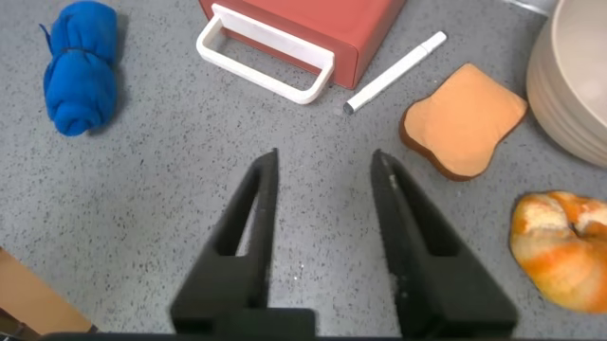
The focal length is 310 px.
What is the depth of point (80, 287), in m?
0.314
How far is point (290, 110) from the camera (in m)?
0.353
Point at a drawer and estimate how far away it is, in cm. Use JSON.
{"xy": [303, 23], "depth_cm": 28.9}
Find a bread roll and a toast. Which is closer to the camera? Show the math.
Bread roll: at (561, 247), depth ≈ 25.5 cm
Toast: at (463, 119), depth ≈ 31.1 cm
Compare the depths: 25.5 < 31.1
Closer to the camera: bread roll
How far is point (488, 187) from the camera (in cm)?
31.2
